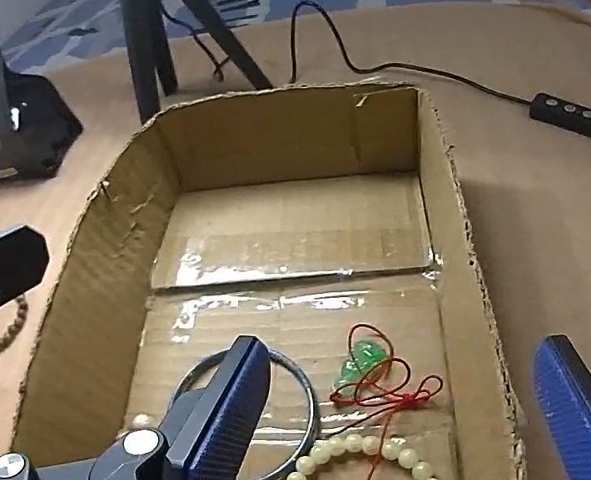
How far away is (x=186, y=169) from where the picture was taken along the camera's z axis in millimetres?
301

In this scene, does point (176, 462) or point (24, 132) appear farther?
point (24, 132)

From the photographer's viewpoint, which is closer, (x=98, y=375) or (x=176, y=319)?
(x=98, y=375)

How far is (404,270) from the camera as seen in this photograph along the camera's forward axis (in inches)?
9.38

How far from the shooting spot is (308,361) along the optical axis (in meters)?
0.219

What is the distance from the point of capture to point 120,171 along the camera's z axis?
257mm

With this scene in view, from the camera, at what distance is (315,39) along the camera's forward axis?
437 mm

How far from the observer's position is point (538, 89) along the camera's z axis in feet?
1.078

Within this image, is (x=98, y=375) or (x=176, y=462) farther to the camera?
(x=98, y=375)

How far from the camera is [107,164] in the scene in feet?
1.234

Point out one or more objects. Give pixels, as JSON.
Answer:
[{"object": "thin metal bangle", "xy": [307, 388]}]

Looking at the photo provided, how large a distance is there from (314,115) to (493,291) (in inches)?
5.36

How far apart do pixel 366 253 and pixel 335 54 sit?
23.4 centimetres

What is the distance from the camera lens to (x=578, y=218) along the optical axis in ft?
0.793

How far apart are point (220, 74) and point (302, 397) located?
315 mm

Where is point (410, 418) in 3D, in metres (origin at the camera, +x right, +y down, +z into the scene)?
(0.045, 0.074, 0.190)

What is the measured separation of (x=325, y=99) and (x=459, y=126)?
10.9 centimetres

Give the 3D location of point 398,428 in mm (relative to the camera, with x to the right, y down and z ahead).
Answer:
(40, 78, 188)
